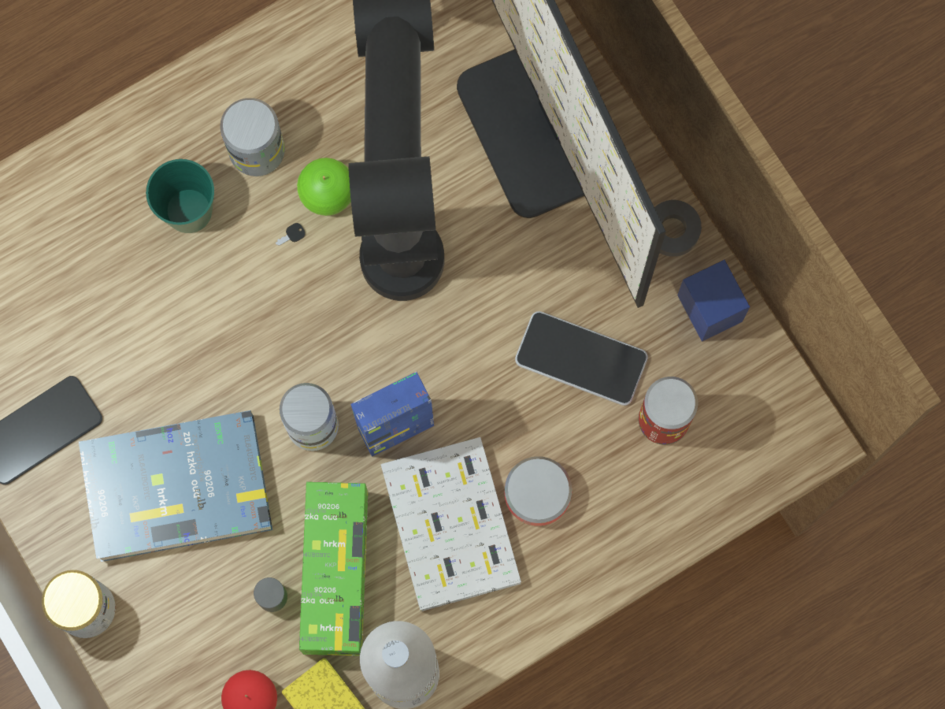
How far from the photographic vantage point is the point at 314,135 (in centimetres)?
302.7

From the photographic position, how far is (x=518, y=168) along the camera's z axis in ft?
9.864

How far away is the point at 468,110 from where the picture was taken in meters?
3.023

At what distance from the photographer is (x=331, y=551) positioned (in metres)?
2.841

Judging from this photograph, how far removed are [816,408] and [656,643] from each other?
32.55 inches

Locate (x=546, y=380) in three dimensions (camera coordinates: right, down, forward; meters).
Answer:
(0.096, 0.033, 2.958)

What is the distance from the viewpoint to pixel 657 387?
2.831 meters

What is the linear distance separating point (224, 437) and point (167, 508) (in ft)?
0.376

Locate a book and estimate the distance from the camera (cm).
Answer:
[450,524], 289.8 cm

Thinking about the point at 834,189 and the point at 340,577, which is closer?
the point at 340,577

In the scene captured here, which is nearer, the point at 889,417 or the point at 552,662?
the point at 889,417

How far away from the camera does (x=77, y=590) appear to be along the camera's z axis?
2.793 metres

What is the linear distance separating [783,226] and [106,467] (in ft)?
2.949

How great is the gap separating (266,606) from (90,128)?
68.4cm

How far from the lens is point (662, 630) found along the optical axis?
3666 mm

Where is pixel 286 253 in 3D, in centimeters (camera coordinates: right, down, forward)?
(-24.3, -13.2, 299.4)

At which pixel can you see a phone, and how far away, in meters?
[581,358], 2.955 meters

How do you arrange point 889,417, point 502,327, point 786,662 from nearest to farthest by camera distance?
point 889,417 < point 502,327 < point 786,662

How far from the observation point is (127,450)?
114.39 inches
